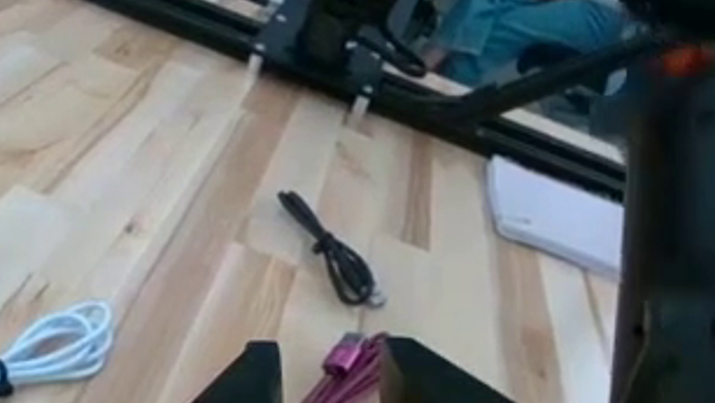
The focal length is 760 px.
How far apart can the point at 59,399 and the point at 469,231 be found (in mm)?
369

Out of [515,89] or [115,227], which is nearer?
[115,227]

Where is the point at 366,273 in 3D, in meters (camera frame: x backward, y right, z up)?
(-0.474, 0.004, -0.045)

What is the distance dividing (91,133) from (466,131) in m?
0.38

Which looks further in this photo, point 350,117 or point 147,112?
point 350,117

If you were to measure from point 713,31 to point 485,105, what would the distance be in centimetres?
53.2

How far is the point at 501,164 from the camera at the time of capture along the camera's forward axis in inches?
28.33

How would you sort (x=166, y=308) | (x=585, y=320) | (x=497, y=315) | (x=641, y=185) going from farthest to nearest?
(x=585, y=320), (x=497, y=315), (x=166, y=308), (x=641, y=185)

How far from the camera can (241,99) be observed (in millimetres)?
655

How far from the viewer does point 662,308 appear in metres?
0.21

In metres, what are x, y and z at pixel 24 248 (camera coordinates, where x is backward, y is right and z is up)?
(-0.387, -0.179, -0.025)

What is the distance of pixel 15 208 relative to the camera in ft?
1.35

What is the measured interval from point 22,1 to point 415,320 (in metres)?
0.46

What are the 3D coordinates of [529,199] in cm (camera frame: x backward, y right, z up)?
(-67.8, 14.6, 0.1)

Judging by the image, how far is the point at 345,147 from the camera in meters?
0.65

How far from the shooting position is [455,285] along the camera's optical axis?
1.747 feet

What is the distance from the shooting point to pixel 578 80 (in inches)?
28.45

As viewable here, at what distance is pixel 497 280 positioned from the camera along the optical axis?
55.9 cm

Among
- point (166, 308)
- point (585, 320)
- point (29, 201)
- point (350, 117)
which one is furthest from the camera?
point (350, 117)

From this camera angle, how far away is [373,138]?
2.278ft

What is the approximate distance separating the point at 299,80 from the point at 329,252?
0.945 ft

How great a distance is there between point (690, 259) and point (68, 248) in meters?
0.31
